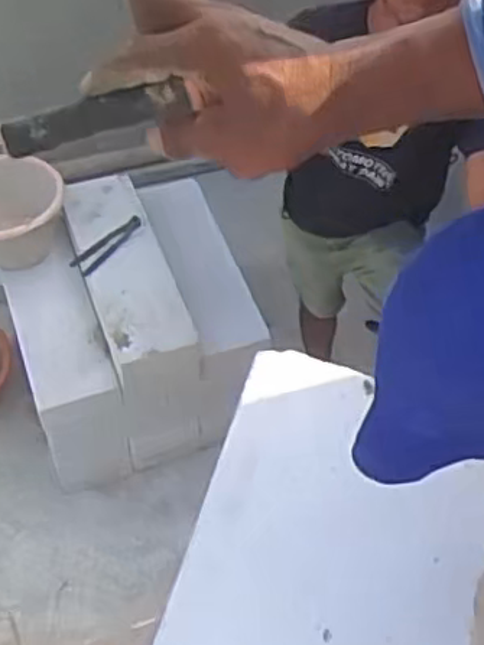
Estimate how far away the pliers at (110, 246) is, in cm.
185.8
